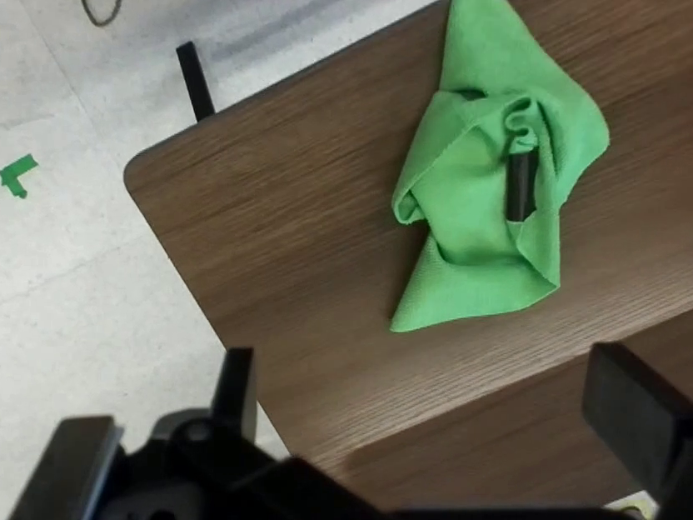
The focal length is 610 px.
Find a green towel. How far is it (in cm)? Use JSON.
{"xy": [511, 107], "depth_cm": 36.4}
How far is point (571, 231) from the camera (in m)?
0.453
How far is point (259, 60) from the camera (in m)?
1.055
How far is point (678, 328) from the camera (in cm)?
49.3
